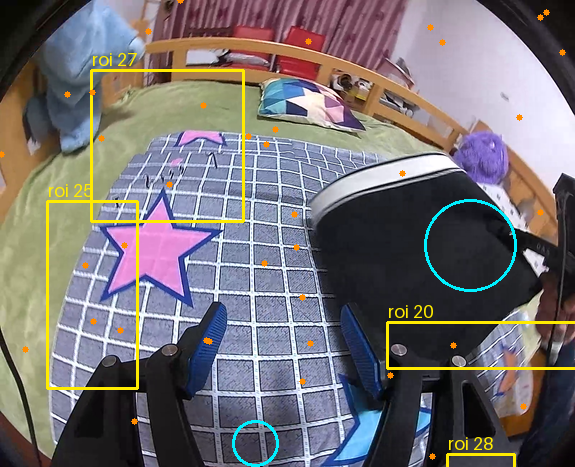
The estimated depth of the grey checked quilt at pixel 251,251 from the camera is 28.3 cm.
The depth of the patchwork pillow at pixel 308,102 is 59.2 cm.
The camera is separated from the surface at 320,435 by 16.1 cm.
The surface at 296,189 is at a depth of 36.9 cm.
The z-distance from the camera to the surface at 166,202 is 29.8 cm.
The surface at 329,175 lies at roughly 42.7 cm from the camera.
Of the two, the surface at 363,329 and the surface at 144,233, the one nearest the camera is the surface at 363,329.
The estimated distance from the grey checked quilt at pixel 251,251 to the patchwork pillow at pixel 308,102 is 57.7 cm.
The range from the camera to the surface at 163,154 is 35.7 cm.
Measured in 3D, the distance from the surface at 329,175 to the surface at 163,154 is 33.6 cm.
